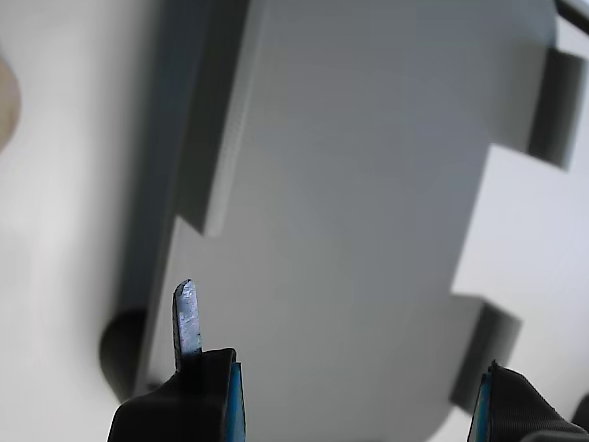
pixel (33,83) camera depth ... 23.0 cm.
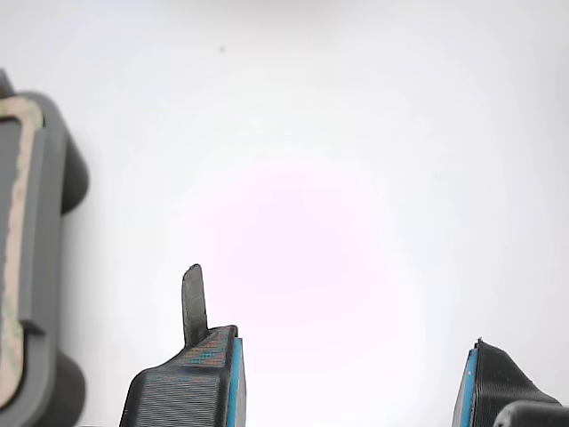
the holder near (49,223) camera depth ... 24.8 cm.
